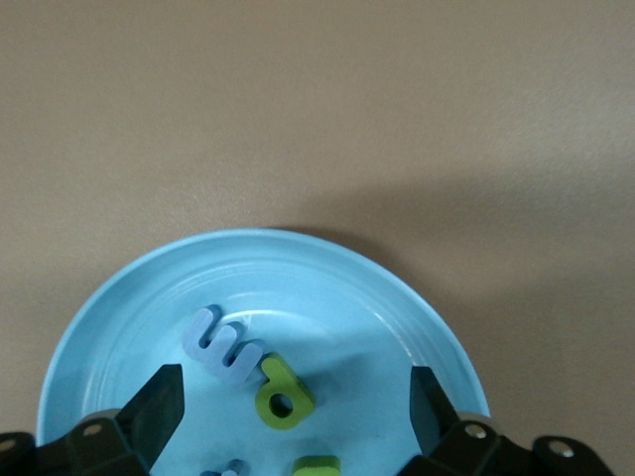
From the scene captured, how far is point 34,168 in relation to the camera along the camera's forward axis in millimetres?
192

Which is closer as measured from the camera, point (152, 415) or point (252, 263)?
point (152, 415)

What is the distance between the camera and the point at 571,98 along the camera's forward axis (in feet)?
0.556

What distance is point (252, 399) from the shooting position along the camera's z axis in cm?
18.7

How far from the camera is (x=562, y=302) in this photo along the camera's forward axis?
175 millimetres

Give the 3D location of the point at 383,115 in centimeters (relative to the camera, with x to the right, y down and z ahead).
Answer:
(2.9, -5.8, 17.7)

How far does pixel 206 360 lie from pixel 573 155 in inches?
7.56

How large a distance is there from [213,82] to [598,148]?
0.585 feet

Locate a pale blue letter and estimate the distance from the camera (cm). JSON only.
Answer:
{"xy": [223, 349], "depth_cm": 17.9}

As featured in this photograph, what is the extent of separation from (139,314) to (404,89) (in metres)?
0.162

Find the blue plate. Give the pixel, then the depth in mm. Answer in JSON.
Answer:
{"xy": [120, 308], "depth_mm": 176}

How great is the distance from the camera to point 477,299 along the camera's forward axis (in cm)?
17.8

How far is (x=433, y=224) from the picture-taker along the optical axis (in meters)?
0.178

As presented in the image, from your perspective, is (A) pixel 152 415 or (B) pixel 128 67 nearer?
(A) pixel 152 415

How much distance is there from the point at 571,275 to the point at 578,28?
4.30 inches

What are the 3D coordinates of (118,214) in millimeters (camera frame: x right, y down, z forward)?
(-101, -14, 190)

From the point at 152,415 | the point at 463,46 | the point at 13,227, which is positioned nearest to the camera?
the point at 152,415

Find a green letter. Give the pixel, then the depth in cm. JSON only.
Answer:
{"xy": [283, 394], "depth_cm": 18.0}

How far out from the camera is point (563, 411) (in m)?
0.179

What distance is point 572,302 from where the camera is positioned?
0.175 metres
